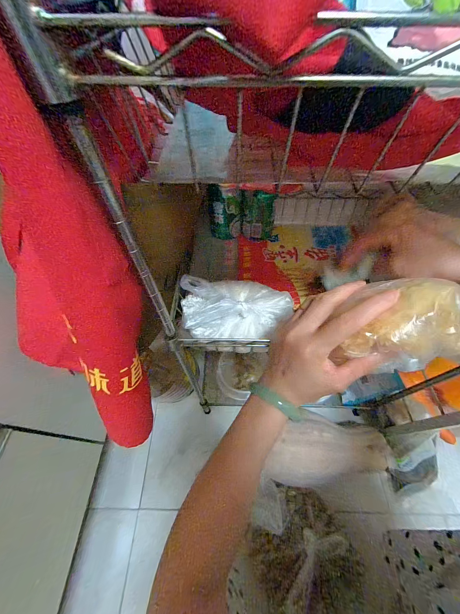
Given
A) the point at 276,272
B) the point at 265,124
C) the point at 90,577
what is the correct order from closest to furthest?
the point at 265,124 → the point at 276,272 → the point at 90,577

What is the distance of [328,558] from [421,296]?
1.803 ft

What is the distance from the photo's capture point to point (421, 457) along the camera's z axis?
530 millimetres

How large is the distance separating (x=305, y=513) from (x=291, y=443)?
0.536 ft

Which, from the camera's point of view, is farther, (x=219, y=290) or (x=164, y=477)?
(x=164, y=477)

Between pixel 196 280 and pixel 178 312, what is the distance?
55mm

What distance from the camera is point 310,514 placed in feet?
1.651

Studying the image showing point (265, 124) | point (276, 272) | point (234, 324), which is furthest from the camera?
point (276, 272)

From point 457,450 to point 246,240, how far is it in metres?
0.748

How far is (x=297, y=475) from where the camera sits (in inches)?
18.43

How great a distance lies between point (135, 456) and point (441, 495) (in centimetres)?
75.1

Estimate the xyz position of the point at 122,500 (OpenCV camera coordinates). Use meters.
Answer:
(-0.258, 0.462, 0.560)

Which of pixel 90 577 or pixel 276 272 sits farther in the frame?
pixel 90 577

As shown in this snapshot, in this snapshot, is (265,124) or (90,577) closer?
(265,124)

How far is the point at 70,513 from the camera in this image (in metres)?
0.447

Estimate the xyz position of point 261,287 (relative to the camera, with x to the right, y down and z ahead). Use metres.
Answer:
(0.051, -0.032, 0.375)

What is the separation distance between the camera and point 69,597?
0.467 metres

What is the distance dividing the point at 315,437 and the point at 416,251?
0.407 m

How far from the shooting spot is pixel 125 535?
0.529 metres

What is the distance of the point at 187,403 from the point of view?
67.1cm

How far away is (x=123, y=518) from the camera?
1.776ft

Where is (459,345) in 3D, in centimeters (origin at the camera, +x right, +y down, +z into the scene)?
(18.1, 3.0, 18.5)

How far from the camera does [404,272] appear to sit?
0.886 ft
